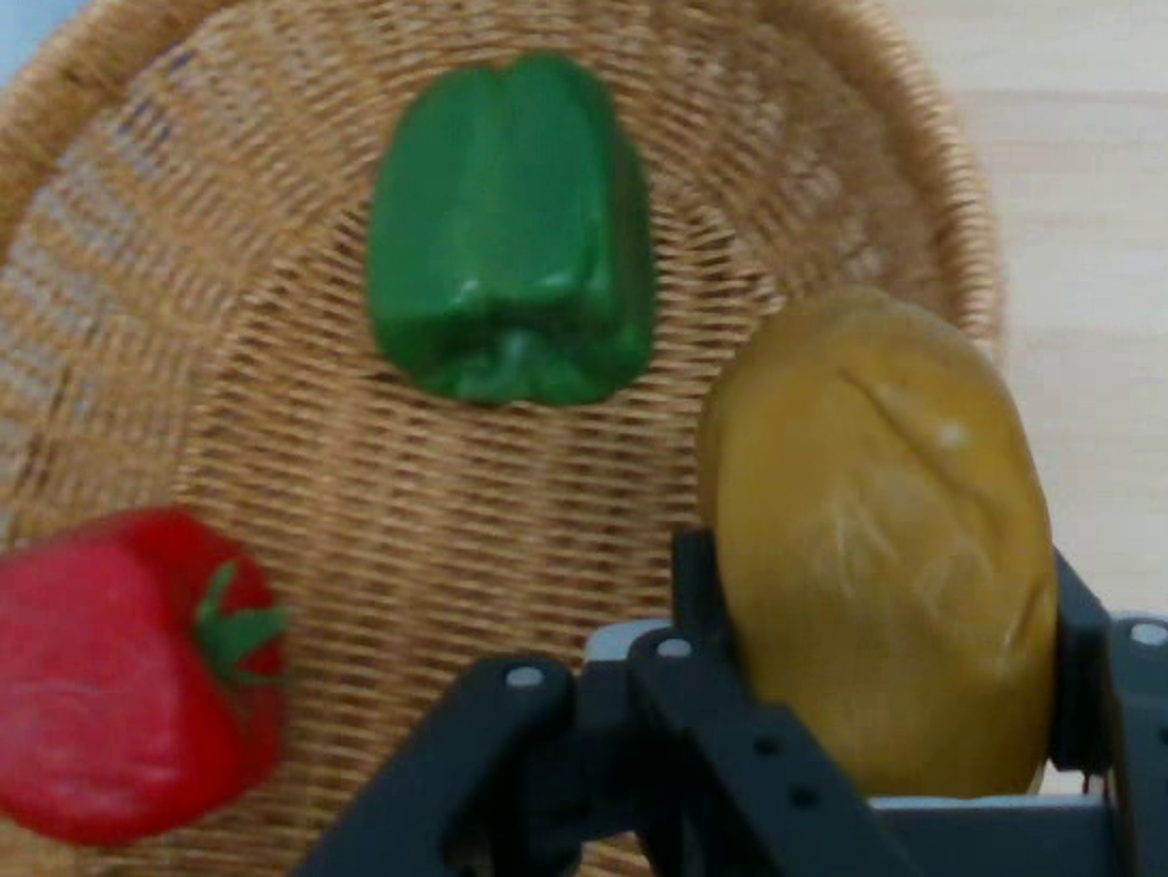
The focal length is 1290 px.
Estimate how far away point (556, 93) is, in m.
0.318
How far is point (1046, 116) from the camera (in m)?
0.369
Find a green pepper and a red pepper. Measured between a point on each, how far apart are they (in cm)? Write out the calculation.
Green pepper: at (513, 228), depth ≈ 30.5 cm
Red pepper: at (112, 665), depth ≈ 28.2 cm
Gap across the image ≈ 13.0 cm
Depth gap = 30.5 - 28.2 = 2.3 cm
Distance = sqrt(gap across the image^2 + depth gap^2) = sqrt(13.0^2 + 2.3^2) = 13.2 cm
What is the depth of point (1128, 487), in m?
0.329
